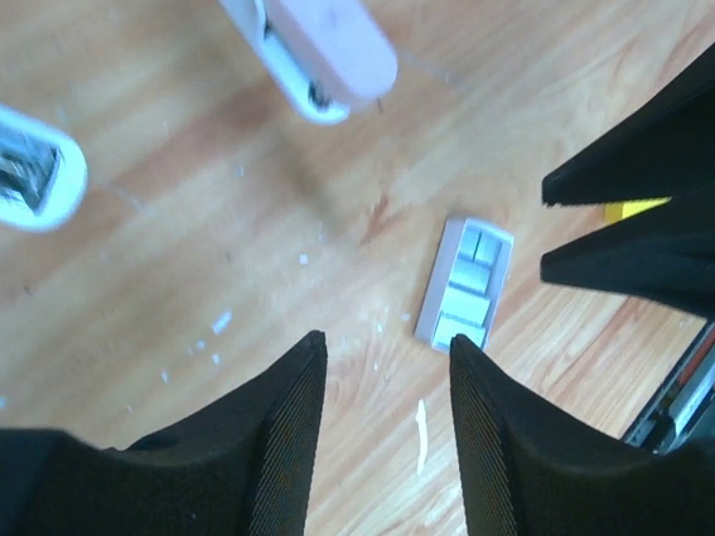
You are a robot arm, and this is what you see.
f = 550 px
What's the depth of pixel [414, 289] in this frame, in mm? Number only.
236
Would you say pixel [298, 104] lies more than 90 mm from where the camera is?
Yes
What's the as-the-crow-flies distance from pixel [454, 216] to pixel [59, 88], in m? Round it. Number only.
0.16
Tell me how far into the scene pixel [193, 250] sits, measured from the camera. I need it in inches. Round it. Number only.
8
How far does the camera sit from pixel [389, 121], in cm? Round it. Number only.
22
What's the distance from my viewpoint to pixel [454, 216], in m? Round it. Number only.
0.24
